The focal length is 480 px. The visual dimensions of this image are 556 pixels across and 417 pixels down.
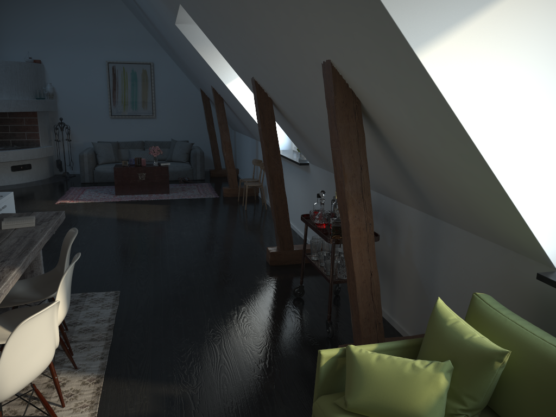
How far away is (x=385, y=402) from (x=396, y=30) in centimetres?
139

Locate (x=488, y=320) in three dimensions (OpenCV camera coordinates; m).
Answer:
(0.88, 0.47, 2.02)

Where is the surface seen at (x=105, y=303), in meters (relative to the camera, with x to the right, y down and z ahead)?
(-1.42, 0.78, 3.97)

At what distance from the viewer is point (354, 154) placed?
2636 millimetres

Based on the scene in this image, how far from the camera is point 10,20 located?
9682 millimetres

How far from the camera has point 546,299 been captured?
217 centimetres

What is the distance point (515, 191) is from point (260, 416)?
171cm

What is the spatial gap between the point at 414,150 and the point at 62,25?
31.8ft

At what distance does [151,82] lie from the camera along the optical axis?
10536mm

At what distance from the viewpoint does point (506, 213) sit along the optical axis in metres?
2.11

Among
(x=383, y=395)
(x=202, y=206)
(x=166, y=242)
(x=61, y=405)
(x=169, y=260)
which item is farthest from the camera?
(x=202, y=206)

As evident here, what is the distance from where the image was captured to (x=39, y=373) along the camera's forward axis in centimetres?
214

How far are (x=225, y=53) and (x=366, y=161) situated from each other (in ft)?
8.78

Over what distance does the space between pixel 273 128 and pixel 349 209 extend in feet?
6.99

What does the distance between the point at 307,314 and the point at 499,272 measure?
5.60 feet

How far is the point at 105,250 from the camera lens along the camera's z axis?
17.6 feet

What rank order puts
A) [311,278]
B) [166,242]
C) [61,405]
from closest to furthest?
[61,405]
[311,278]
[166,242]

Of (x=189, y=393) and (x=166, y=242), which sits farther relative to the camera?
(x=166, y=242)

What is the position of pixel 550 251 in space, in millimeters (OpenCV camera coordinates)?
(1173, 186, 2075)

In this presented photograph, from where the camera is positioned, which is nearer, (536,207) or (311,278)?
(536,207)

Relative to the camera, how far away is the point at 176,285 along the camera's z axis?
14.4 ft

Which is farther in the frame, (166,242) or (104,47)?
(104,47)

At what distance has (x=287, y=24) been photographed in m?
2.63
